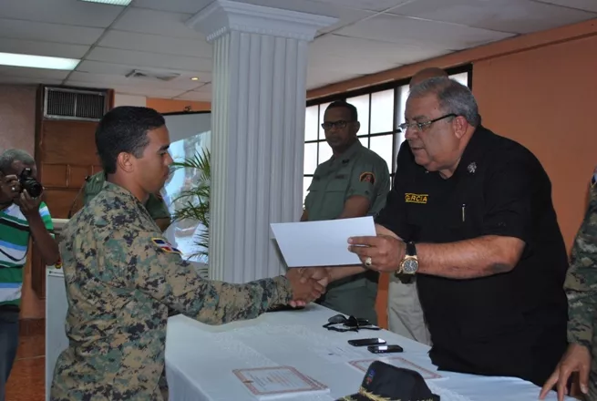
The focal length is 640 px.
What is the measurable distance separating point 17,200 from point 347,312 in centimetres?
178

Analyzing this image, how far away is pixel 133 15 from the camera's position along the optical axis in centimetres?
399

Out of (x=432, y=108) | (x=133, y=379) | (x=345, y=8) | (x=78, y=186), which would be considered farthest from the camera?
(x=78, y=186)

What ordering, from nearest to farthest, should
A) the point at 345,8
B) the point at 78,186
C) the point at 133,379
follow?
1. the point at 133,379
2. the point at 345,8
3. the point at 78,186

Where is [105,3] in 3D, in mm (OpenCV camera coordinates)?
(-1137, -1161, 3740)

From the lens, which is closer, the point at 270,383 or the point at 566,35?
the point at 270,383

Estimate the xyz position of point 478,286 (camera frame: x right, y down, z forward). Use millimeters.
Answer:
(504, 241, 1776)

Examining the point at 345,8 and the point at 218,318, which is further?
the point at 345,8

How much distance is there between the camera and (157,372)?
1613 millimetres

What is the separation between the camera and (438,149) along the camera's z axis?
1.89 m

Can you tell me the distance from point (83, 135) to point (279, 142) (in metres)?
3.99

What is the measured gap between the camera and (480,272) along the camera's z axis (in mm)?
1700

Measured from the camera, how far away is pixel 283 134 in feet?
12.9

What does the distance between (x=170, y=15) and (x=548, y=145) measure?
2.54 metres

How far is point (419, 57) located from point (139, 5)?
2.28m

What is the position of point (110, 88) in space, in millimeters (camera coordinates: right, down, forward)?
(-2101, -1250, 7113)

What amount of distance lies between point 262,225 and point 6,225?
1.50 metres

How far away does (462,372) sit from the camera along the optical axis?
1768 mm

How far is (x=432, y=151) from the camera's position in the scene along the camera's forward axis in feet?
6.22

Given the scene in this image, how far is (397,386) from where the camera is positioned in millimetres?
1229

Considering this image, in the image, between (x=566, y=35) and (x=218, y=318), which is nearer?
(x=218, y=318)

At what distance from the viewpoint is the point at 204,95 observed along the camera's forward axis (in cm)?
728

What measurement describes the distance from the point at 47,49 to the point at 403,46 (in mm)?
2814
